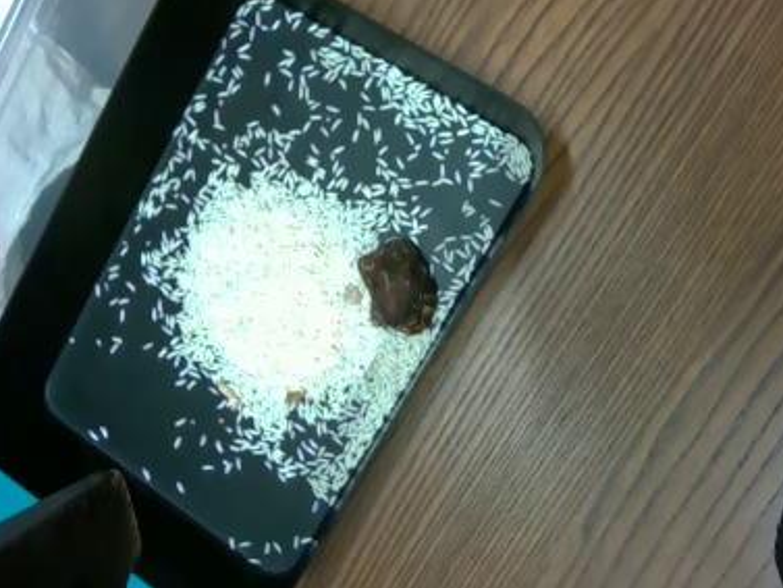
Q: Is the black tray at (23, 370) to the gripper's left or to its right? Format: JSON
A: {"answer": "left"}
Q: What's the forward offset of the black tray at (23, 370) from the fingertips along the tool axis? (Unit: centimetres) Format: JSON
A: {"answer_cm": 21.6}
